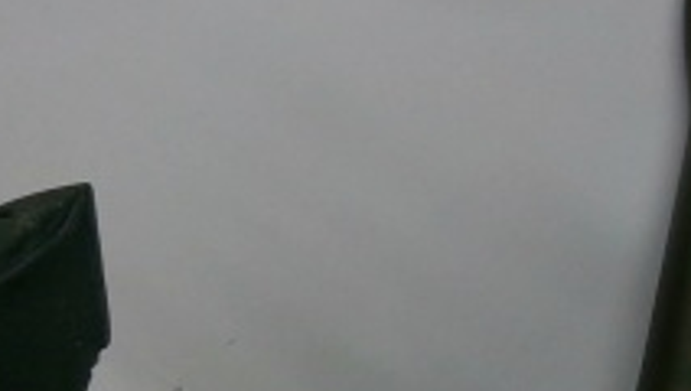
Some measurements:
Where along the depth axis is the spot at (50, 109), counting from the camera? [cm]
23.0 cm
Where along the depth axis is the spot at (265, 17), counting from the camera? [cm]
24.0 cm
Where along the depth axis is the spot at (190, 366), counting from the camera? [cm]
18.7 cm
what depth is the spot at (327, 154) at
[cm]
21.3 cm
Which has the larger distance to the camera, the spot at (663, 213) or the spot at (382, 60)?
the spot at (382, 60)
